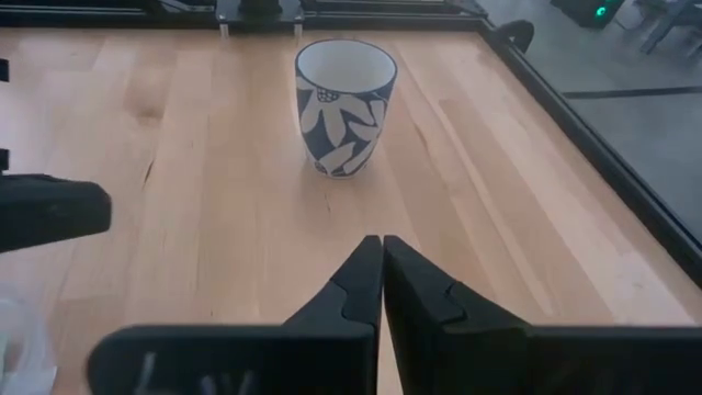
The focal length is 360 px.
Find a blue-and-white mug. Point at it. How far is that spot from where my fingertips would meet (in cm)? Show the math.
Where the fingertips would meet: pixel (384, 258), depth ~ 10.9 cm
Blue-and-white mug: pixel (344, 67), depth ~ 32.5 cm
Forward = object depth - fingertip depth = 32.5 - 10.9 = 21.6 cm
Right of the fingertips ~ -1.5 cm
Down from the fingertips ~ -13.8 cm
Straight-line distance = sqrt(forward**2 + right**2 + down**2) = sqrt(21.6**2 + (-1.5)**2 + (-13.8)**2) = 25.7 cm
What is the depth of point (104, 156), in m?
0.34
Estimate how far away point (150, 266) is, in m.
0.28
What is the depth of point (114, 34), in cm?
49.1
